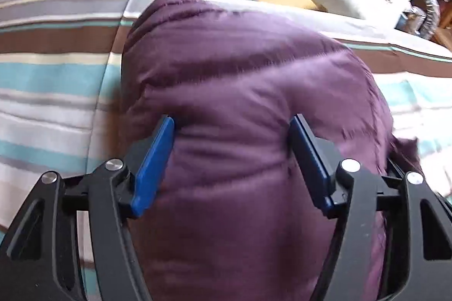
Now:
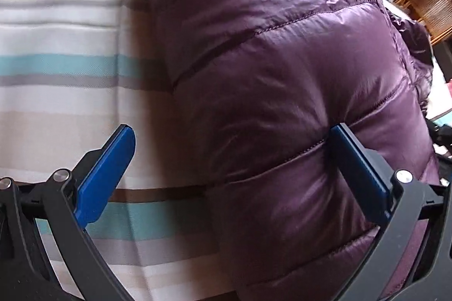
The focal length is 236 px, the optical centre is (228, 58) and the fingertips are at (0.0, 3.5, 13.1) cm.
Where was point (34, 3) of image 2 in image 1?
[31, 100]
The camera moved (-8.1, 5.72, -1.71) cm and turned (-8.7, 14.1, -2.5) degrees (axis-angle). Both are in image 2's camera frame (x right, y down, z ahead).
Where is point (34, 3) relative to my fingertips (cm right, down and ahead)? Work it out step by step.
Match in image 1: (31, 100)
Lens distortion: too large to triangulate
Depth ≈ 14.5 cm
Right of the camera ≈ -16.6 cm
Down from the camera ≈ -4.7 cm
From the fingertips = (right, down, depth) - fingertips = (-16.6, -4.7, 14.5) - (0.0, 3.5, 13.1) = (-16.6, -8.2, 1.4) cm
If I closed now, would that point be between the fingertips? no
